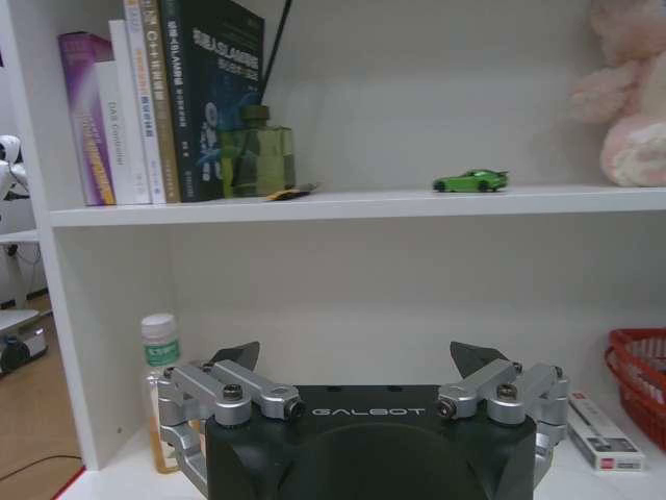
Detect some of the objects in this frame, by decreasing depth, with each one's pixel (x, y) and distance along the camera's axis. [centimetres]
red plastic basket: [636, 357]; 54.0 cm
green glass bottle: [257, 159]; 53.4 cm
white box: [600, 442]; 51.8 cm
dark blue book: [213, 49]; 51.5 cm
white book: [128, 190]; 51.0 cm
clear plastic bottle: [159, 336]; 50.6 cm
white book: [136, 160]; 49.5 cm
pink teddy bear: [630, 94]; 48.2 cm
purple book: [80, 51]; 48.2 cm
white book: [134, 27]; 46.1 cm
brown book: [156, 24]; 45.8 cm
green toy car: [474, 180]; 44.5 cm

